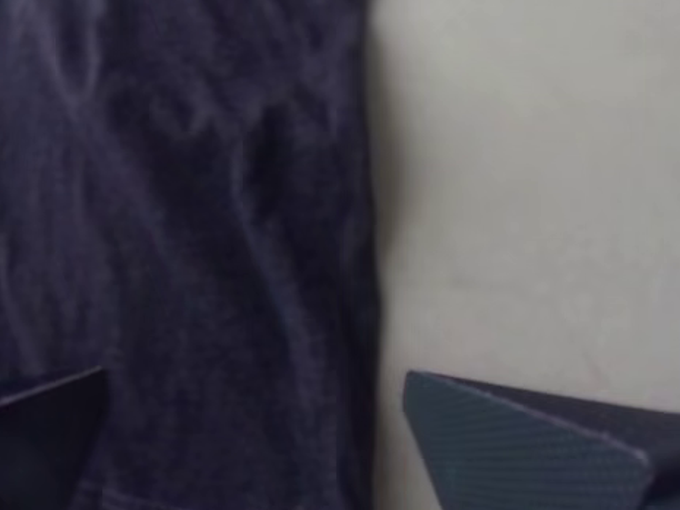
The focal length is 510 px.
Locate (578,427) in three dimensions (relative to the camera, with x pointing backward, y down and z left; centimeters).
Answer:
(-5.8, 2.2, -3.2)

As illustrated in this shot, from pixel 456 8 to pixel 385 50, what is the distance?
0.116 feet

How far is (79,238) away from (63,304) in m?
0.027

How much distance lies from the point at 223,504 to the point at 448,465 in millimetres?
97

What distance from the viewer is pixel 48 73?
19.3cm

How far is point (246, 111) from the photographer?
0.576ft

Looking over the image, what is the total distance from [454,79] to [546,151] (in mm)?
41

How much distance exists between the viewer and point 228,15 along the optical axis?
18.5cm

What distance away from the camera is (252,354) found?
6.37 inches

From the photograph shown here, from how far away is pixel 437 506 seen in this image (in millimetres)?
150

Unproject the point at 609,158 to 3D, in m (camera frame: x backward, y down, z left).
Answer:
(-0.161, -0.034, -0.098)

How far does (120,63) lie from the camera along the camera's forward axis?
0.187m

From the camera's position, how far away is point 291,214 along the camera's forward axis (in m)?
0.167

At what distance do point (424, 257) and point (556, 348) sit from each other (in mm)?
54

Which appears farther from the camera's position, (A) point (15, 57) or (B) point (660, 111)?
(A) point (15, 57)

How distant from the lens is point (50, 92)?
19.1 centimetres

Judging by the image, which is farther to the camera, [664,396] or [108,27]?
[108,27]

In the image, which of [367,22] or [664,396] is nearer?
[664,396]

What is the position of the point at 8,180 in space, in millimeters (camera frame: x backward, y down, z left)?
(-186, -34, 145)

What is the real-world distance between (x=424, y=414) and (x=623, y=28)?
0.565 feet

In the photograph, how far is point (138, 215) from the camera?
0.571 ft
